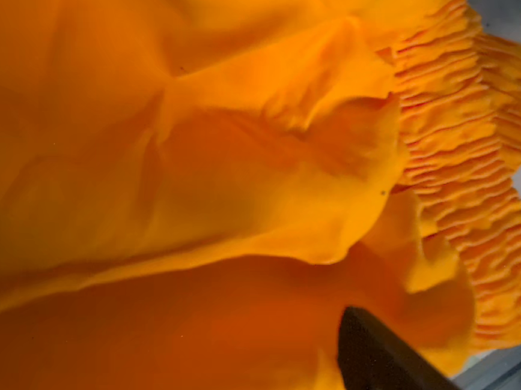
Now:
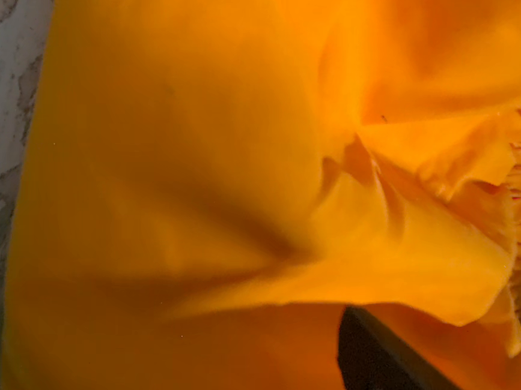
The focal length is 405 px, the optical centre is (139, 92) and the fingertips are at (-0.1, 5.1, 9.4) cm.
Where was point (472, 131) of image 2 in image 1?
[324, 49]
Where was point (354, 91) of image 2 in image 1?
[142, 48]
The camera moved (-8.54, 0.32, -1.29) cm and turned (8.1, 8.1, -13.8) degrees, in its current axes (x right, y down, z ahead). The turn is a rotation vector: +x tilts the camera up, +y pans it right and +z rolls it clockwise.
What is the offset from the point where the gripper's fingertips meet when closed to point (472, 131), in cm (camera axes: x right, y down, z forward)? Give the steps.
In image 1: (324, 49)
Lens distortion: small
Without the rotation = (324, 49) rotated by (-8.1, -8.1, 13.8) degrees = (257, 143)
Shift in x = 257 − 472 = -215 px
Pixels from centre = 257 − 139 = 118 px
Depth = (focal length × move right − pixels from centre × move ahead) ÷ shift = (405 × (-8.54) − 118 × (-1.29)) ÷ (-215) = (-3458.7 − (-152.22)) ÷ (-215) = -3306.48 ÷ (-215) = 15.4 cm
Right of the camera = (x − centre x) × depth ÷ focal length = (472 − 139) × 15.4 ÷ 405 = 12.7 cm
Down from the camera = (y − centre y) × depth ÷ focal length = (131 − 92) × 15.4 ÷ 405 = 1.5 cm
From the fingertips = (right, down, depth) − fingertips = (12.7, 1.5, 15.4) − (-0.1, 5.1, 9.4) = (12.8, -3.6, 6.0) cm
Between the fingers? no
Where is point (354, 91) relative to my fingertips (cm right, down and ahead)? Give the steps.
In image 1: (142, 48)
Lens distortion: small
Without the rotation = (142, 48) rotated by (-8.1, -8.1, 13.8) degrees = (89, 100)
Shift in x = 89 − 354 = -265 px
Pixels from centre = 89 − 139 = -50 px
Depth = (focal length × move right − pixels from centre × move ahead) ÷ shift = (405 × (-8.54) − (-50) × (-1.29)) ÷ (-265) = (-3458.7 − 64.5) ÷ (-265) = -3523.2 ÷ (-265) = 13.3 cm
Right of the camera = (x − centre x) × depth ÷ focal length = (354 − 139) × 13.3 ÷ 405 = 7.1 cm
Down from the camera = (y − centre y) × depth ÷ focal length = (91 − 92) × 13.3 ÷ 405 = 0.0 cm
From the fingertips = (right, down, depth) − fingertips = (7.1, 0.0, 13.3) − (-0.1, 5.1, 9.4) = (7.2, -5.1, 3.9) cm
Between the fingers? no
